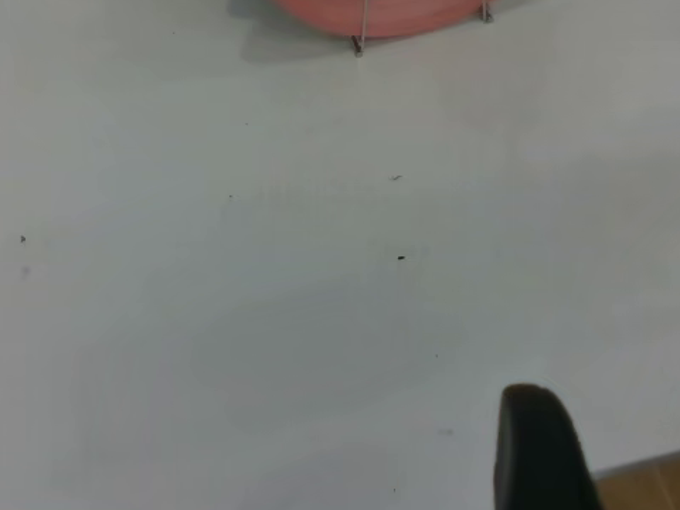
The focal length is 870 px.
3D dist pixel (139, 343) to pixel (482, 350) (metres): 0.180
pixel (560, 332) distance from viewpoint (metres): 0.448
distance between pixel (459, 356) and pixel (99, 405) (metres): 0.186
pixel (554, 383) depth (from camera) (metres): 0.436
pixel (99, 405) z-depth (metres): 0.448
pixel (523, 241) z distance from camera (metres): 0.473
